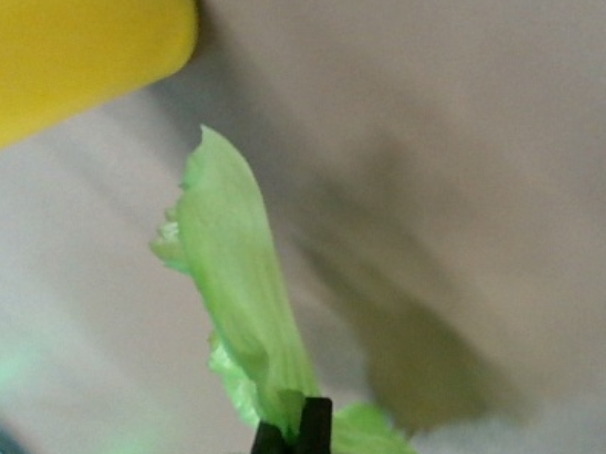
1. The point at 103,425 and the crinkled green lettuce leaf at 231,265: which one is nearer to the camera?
The crinkled green lettuce leaf at 231,265.
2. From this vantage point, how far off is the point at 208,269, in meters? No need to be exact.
0.14 m.
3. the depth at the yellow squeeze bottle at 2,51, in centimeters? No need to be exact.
13 cm.
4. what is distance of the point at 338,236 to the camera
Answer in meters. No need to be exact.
0.19 m.
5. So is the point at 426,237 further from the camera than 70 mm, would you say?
Yes.
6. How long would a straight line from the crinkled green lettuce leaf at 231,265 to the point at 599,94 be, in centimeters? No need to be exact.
9 cm.
